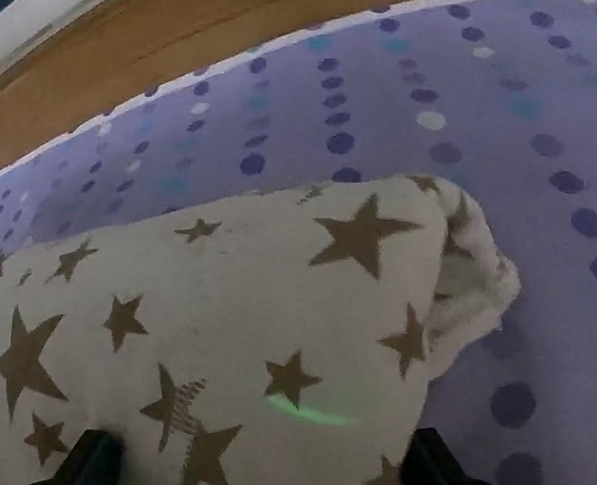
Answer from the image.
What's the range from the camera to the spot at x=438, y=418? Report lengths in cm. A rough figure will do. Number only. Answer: 12
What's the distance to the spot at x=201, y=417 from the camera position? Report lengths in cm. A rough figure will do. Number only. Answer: 10
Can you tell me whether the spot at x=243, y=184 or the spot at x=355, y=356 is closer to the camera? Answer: spot at x=355, y=356
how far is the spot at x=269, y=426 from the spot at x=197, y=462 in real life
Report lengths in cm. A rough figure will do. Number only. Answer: 2
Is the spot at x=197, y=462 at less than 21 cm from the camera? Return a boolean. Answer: True
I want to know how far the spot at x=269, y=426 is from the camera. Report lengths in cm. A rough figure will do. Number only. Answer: 10
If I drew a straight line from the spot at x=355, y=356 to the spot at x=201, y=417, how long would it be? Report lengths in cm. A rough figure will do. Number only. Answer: 4
